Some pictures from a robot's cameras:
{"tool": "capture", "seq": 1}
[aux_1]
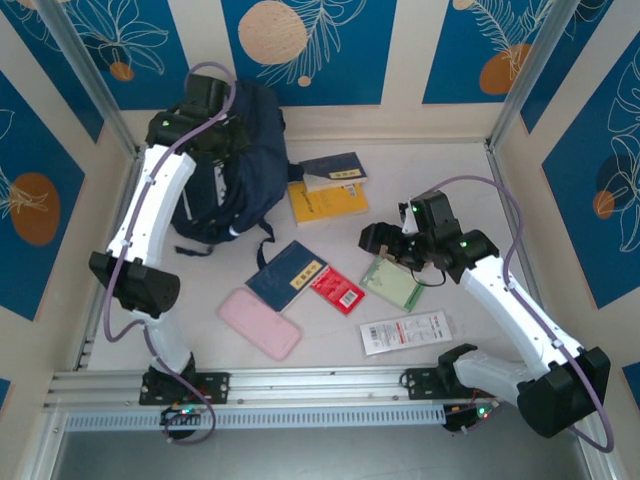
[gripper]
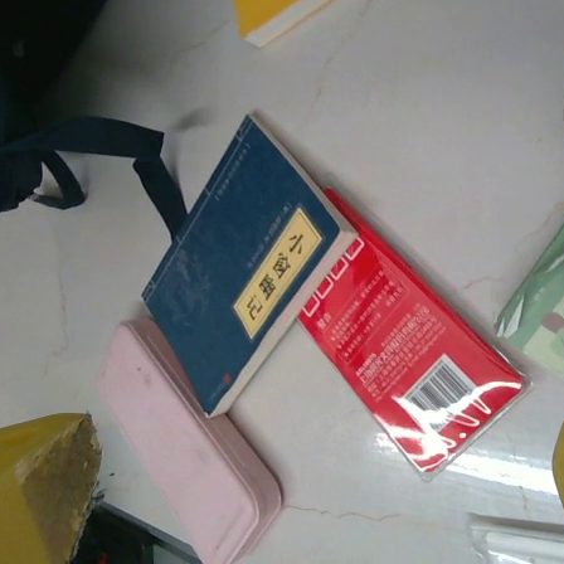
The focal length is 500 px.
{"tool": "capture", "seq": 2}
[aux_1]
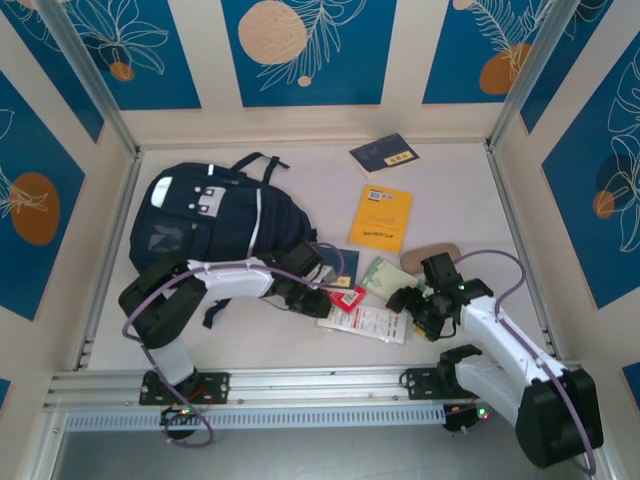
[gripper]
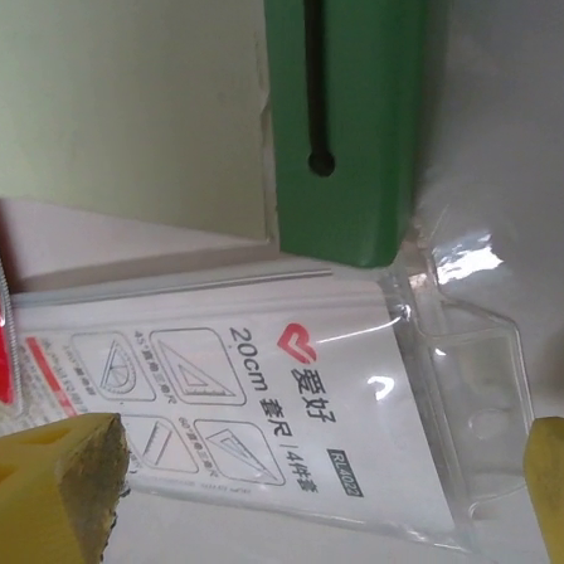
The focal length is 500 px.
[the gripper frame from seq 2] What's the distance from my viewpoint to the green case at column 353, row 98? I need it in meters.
0.070 metres.
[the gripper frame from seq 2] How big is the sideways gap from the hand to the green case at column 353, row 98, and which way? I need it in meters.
Right by 0.003 metres.
